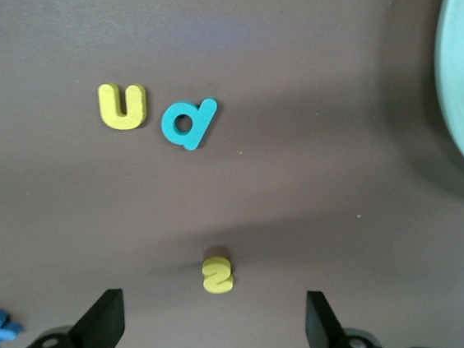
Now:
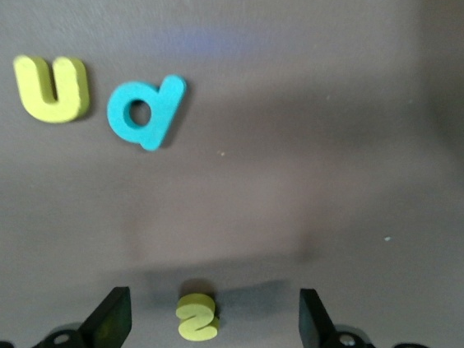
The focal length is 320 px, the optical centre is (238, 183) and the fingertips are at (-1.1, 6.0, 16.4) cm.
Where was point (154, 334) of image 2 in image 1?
[183, 288]
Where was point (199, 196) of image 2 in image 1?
[222, 183]
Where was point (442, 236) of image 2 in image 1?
[397, 213]
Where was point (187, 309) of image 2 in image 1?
[210, 267]
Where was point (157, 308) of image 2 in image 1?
[187, 268]
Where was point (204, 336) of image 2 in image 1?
[222, 289]
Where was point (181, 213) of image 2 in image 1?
[209, 195]
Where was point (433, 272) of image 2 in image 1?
[392, 241]
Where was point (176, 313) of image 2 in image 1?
[202, 271]
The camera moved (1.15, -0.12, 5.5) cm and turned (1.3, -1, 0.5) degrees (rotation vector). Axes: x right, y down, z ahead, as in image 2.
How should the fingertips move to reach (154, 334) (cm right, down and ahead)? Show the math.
Same point in image 1: (183, 288)
Lens distortion: small
With the camera's turn undone = (183, 288) rotated by (-1.3, 1, -0.5) degrees = (189, 296)
Disparity in y = 296 − 334 = -38 px
Pixels from centre = 296 − 183 = 113 px
Depth = (focal length × move down − pixels from centre × move ahead) ÷ disparity = (320 × (-0.12) − 113 × 5.5) ÷ (-38) = (-38.4 − 621.5) ÷ (-38) = -659.9 ÷ (-38) = 17.4 cm
Right of the camera ≈ -4.7 cm
Down from the camera ≈ 8.3 cm
From the fingertips = (right, down, depth) − fingertips = (-4.7, 8.3, 17.4) − (-1.1, 6.0, 16.4) = (-3.6, 2.3, 1.0) cm
If I closed now, would that point be between the fingertips? no
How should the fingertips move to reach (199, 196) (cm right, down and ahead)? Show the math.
Same point in image 1: (222, 183)
Lens distortion: small
With the camera's turn undone = (222, 183) rotated by (-1.3, 1, -0.5) degrees = (228, 190)
Disparity in x = 228 − 199 = 29 px
Pixels from centre = 228 − 238 = -10 px
Depth = (focal length × move right − pixels from centre × move ahead) ÷ disparity = (320 × 1.15 − (-10) × 5.5) ÷ 29 = (368 − (-55)) ÷ 29 = 423 ÷ 29 = 14.6 cm
Right of the camera = (x − centre x) × depth ÷ focal length = (199 − 238) × 14.6 ÷ 320 = -1.8 cm
Down from the camera = (y − centre y) × depth ÷ focal length = (196 − 183) × 14.6 ÷ 320 = 0.6 cm
From the fingertips = (right, down, depth) − fingertips = (-1.8, 0.6, 14.6) − (-1.1, 6.0, 16.4) = (-0.7, -5.4, -1.8) cm
If I closed now, would that point be between the fingertips? no
